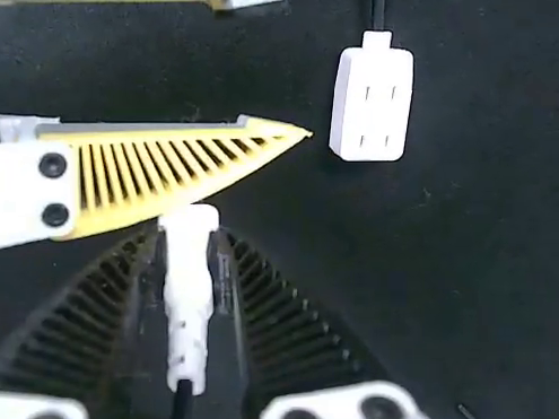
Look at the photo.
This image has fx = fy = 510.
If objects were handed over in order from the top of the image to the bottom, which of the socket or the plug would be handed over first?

the socket

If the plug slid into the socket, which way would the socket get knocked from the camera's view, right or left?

right

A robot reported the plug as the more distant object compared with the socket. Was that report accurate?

no

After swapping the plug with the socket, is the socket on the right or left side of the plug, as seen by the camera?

left

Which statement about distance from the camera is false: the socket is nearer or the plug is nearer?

the socket is nearer

